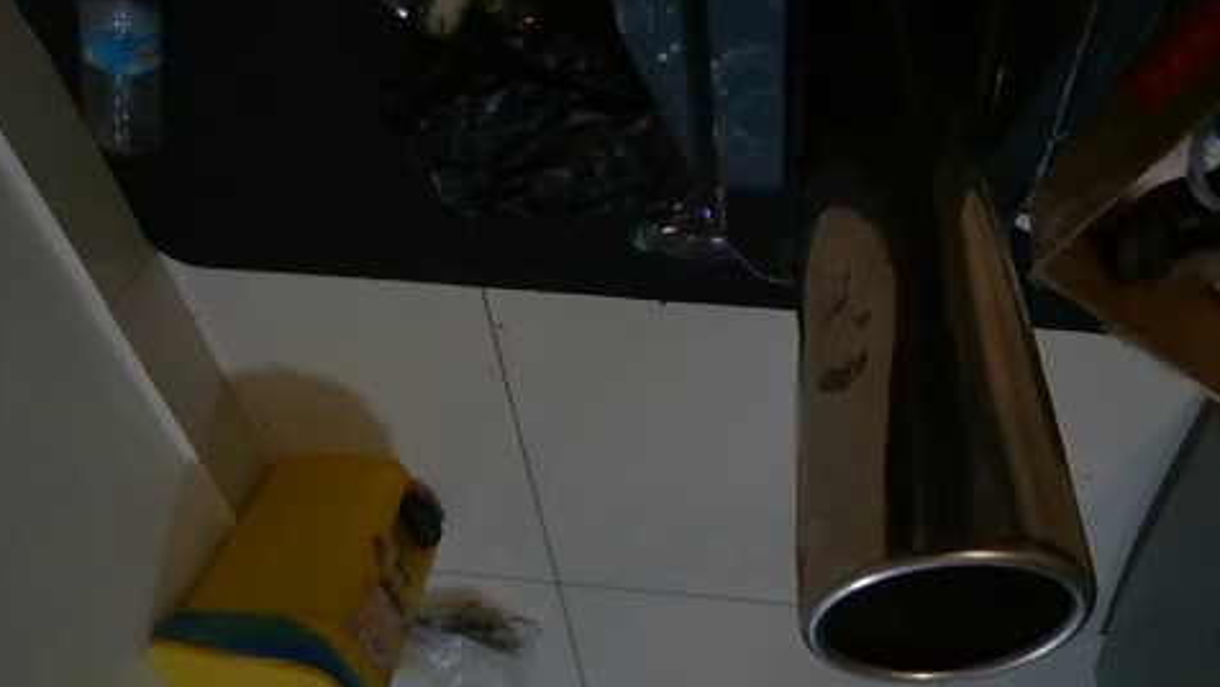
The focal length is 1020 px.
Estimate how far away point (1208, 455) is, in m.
0.869
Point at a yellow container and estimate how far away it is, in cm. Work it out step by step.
Position in the image: (283, 644)
Edges: (212, 566), (411, 623)
Size in the image = √((411 - 212)² + (623 - 566)²) = 207 px
Actual size ≈ 20.4 cm
Distance = focal length · actual size / size in the image = 1020 · 20.4 / 207 = 100.5 cm
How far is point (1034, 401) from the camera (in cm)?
6.6
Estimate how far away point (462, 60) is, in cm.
63.9
